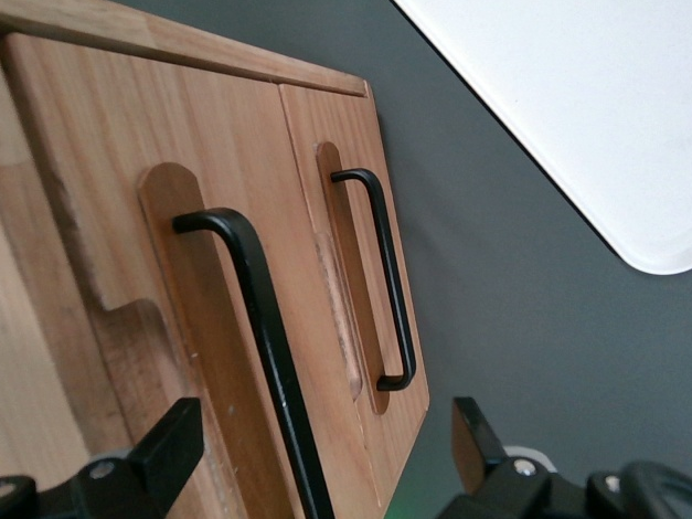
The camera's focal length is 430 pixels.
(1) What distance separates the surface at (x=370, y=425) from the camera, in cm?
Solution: 31.7 centimeters
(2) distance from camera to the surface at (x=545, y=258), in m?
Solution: 0.378 meters
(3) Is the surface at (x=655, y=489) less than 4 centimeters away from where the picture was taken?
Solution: no
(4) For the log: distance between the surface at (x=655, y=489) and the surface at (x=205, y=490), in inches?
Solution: 6.2 inches
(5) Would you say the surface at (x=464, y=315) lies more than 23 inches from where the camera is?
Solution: no
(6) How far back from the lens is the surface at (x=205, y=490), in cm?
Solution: 17.5 centimeters
